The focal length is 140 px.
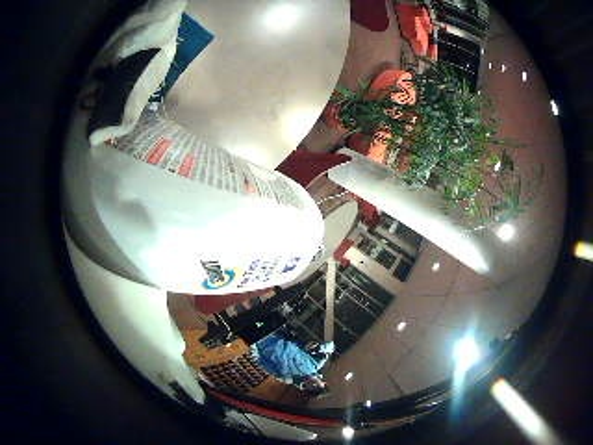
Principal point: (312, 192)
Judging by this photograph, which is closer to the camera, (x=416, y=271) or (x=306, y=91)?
(x=306, y=91)

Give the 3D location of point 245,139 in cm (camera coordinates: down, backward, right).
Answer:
(-9.7, -28.4, -15.8)

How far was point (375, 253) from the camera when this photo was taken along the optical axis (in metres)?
4.591

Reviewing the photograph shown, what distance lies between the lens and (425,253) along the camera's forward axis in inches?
128.91

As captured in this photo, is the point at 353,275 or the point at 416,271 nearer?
the point at 416,271

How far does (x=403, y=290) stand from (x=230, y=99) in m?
5.549

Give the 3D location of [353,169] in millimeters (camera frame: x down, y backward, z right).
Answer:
(-164, -1619, 432)

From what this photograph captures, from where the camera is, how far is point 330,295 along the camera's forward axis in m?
3.458

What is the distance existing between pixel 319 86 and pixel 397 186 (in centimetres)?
131.5

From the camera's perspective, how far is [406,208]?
4.016 ft

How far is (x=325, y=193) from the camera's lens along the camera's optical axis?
2.610 metres

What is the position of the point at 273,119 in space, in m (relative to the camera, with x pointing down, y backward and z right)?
(-0.153, -0.310, -0.103)

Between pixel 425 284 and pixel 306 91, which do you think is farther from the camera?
pixel 425 284

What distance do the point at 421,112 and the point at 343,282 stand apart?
544.3 centimetres

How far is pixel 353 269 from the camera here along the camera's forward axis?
4569 millimetres

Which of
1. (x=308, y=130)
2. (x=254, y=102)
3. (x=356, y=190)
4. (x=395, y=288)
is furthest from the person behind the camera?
(x=395, y=288)

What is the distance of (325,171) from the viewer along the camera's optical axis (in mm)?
598

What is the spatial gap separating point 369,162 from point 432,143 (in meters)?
0.846

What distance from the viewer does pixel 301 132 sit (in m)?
0.391

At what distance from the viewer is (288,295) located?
1.104 m

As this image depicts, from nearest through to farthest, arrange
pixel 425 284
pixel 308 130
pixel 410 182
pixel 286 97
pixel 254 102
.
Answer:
pixel 254 102 < pixel 286 97 < pixel 308 130 < pixel 410 182 < pixel 425 284

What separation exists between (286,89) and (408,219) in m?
1.494

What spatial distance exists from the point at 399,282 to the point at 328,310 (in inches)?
93.21
